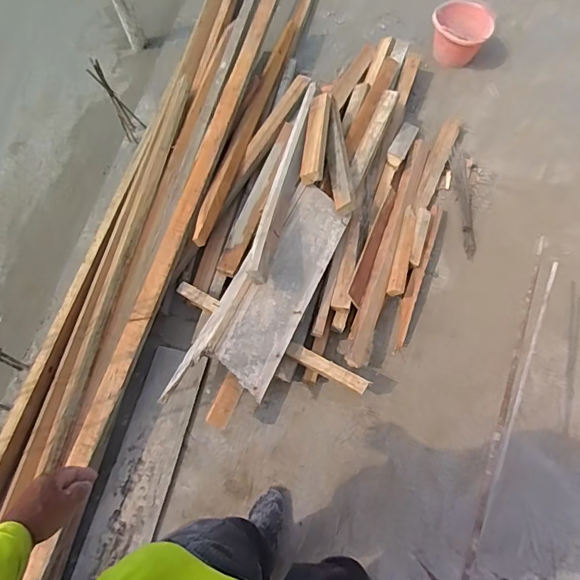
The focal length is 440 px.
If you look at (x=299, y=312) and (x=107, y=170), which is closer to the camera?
(x=299, y=312)

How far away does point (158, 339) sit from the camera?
58.68 inches

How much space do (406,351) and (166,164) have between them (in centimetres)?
105.1

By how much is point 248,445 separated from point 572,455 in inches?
37.16

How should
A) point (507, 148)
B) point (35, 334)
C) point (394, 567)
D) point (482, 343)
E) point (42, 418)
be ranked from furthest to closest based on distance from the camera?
point (507, 148) → point (35, 334) → point (482, 343) → point (42, 418) → point (394, 567)

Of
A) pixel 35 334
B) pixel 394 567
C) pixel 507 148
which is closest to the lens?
pixel 394 567

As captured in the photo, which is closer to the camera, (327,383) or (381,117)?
(327,383)

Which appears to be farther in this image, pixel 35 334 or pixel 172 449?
pixel 35 334

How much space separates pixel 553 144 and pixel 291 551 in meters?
1.775

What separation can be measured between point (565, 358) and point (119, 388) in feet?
4.480

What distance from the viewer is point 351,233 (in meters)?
1.468

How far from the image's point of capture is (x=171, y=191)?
1.519m

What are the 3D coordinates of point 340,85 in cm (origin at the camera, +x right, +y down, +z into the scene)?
(20.7, -84.2, 182.9)

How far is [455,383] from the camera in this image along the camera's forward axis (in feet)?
4.575

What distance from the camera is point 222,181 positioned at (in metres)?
1.521

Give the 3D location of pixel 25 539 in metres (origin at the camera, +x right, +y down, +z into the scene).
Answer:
(-0.289, 0.273, 0.471)

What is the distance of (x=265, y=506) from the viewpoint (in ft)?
3.936

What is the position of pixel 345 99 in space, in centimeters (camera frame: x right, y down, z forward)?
(22.2, -76.6, 178.6)

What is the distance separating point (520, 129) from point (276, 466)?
5.349 ft

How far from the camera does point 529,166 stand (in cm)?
178.0

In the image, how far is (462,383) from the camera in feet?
4.563

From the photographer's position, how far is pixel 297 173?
139.4 centimetres

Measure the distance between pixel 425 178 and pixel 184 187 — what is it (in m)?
0.880
